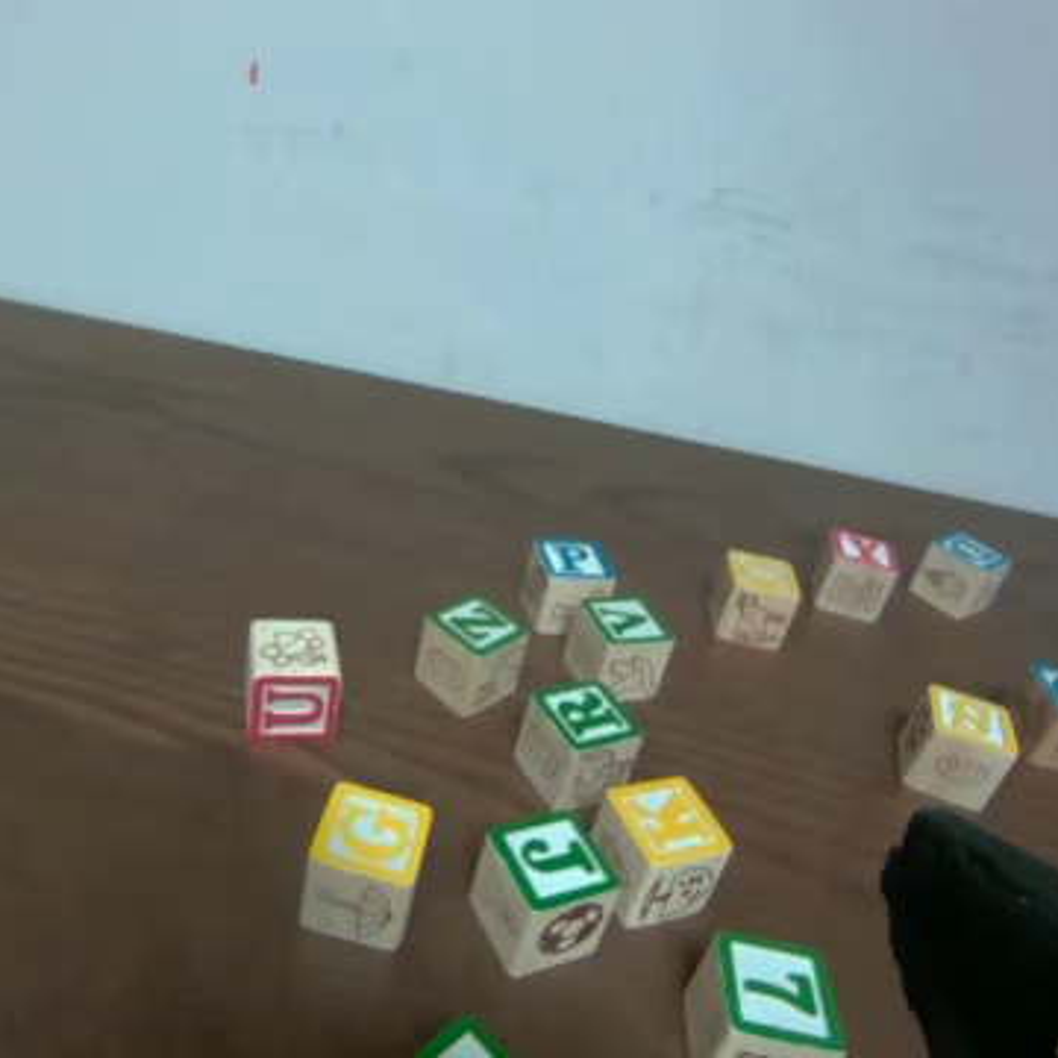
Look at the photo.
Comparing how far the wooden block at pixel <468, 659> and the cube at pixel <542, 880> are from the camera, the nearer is the cube.
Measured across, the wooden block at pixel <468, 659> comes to 4.2 cm.
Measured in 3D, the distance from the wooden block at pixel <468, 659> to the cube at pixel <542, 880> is 9.7 cm.
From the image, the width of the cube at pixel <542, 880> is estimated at 4.1 cm.
